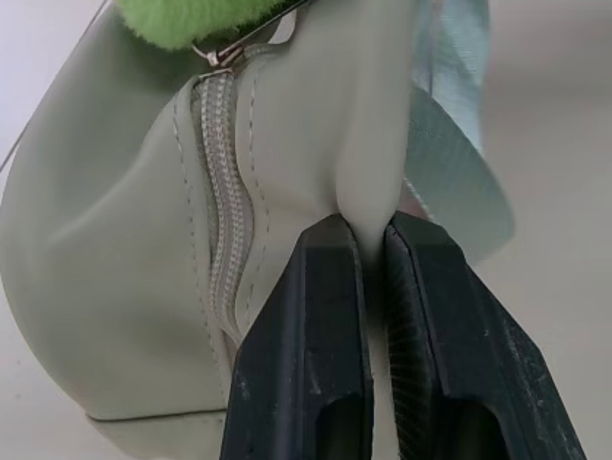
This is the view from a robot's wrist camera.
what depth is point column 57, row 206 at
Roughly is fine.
12 centimeters
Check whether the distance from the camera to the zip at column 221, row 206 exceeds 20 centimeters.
no
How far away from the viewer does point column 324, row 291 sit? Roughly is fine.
7 centimeters
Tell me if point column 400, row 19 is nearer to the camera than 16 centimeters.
yes
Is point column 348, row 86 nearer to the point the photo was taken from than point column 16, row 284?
yes
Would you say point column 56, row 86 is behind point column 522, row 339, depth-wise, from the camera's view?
yes
